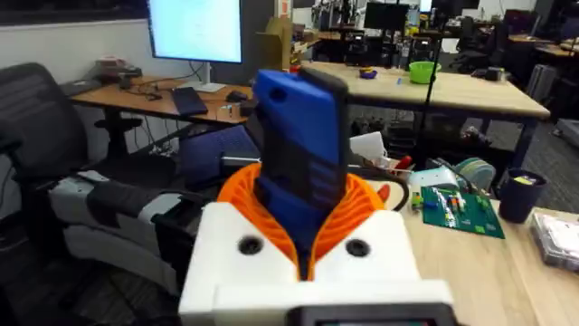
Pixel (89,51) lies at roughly 2.24 m from the camera.
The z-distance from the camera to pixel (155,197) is 0.42 m.
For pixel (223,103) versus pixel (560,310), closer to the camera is pixel (560,310).
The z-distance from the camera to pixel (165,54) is 2.04 m.
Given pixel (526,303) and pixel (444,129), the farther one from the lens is pixel (444,129).
